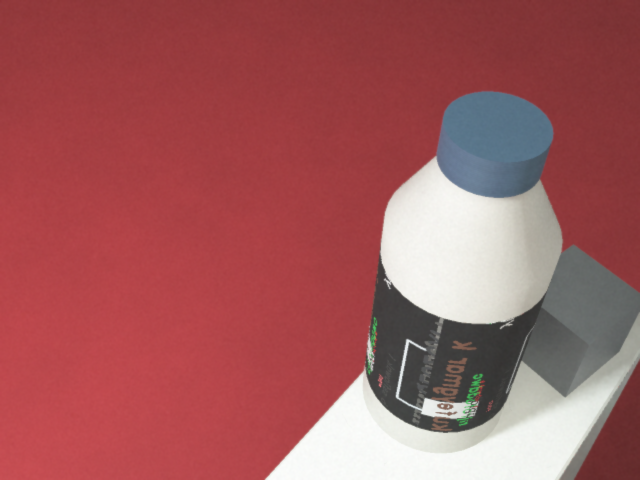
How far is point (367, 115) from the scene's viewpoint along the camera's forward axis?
772 millimetres

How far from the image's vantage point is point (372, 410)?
31.6 cm

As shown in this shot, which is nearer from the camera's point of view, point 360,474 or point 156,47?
point 360,474

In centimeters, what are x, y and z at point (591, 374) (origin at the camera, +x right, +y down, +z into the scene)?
(10.7, 5.3, 33.4)

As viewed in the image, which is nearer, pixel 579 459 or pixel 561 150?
pixel 579 459

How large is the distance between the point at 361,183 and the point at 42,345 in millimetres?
285

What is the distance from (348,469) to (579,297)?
10.7cm

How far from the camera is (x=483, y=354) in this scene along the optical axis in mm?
264

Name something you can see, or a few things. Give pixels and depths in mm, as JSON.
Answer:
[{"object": "bottle", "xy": [462, 276], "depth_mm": 241}]

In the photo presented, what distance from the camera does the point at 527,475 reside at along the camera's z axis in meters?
0.30

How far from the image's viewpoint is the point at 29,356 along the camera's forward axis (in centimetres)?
58.1

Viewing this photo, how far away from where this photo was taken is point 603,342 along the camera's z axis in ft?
1.03

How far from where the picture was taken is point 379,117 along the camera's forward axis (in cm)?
77.0

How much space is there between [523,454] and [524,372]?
3.6 centimetres

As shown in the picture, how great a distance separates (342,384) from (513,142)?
37.2cm

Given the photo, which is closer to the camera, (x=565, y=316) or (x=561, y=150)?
(x=565, y=316)

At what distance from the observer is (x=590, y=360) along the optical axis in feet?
1.04

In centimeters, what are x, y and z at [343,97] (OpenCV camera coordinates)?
(2.2, -13.2, 78.8)
